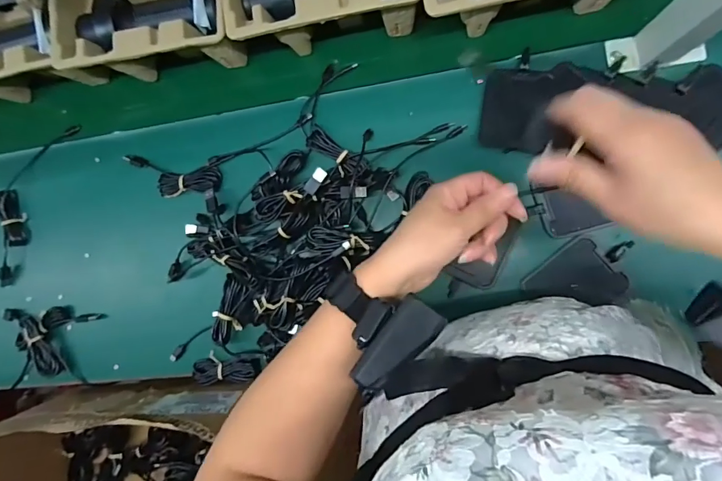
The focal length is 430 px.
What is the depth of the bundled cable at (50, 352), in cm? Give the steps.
Edges: (2, 316), (106, 317)
Real size: about 14.7 cm
Apparent size = sqrt((106 - 2)^2 + (317 - 316)^2) = 104 px
Depth = focal length * real size / apparent size = 430 * 14.7 / 104 = 60.8 cm
